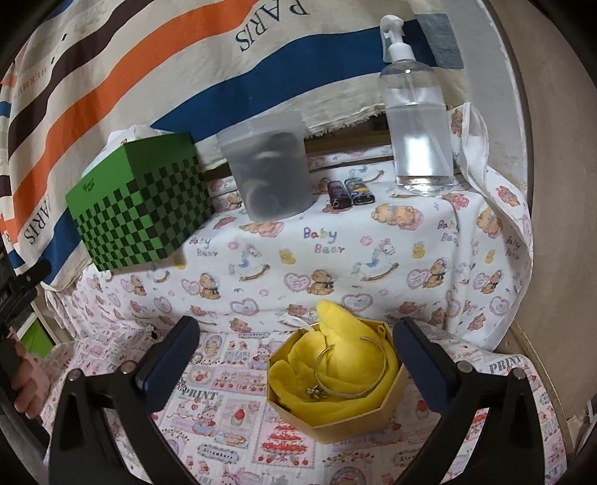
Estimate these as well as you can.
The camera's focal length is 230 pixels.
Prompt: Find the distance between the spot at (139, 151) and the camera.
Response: 17.8 centimetres

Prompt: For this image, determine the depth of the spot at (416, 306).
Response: 23.5 centimetres

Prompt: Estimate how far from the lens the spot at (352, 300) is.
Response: 24.8 centimetres

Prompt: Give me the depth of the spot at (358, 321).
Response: 21.0 centimetres

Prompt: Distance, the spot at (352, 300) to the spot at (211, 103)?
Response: 30.6 centimetres

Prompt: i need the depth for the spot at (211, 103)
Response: 24.0 centimetres

